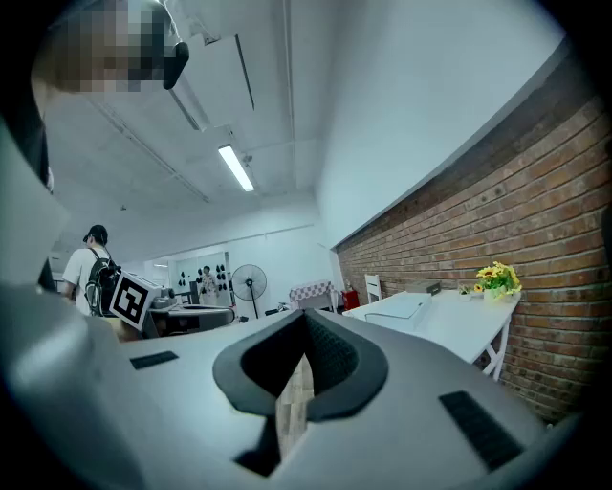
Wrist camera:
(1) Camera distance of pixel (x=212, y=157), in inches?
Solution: roughly 89.2 in
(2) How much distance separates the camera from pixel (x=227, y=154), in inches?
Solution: roughly 70.4 in
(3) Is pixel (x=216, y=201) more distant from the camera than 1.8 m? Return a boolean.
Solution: true
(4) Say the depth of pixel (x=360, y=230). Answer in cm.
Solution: roughly 189.6 cm
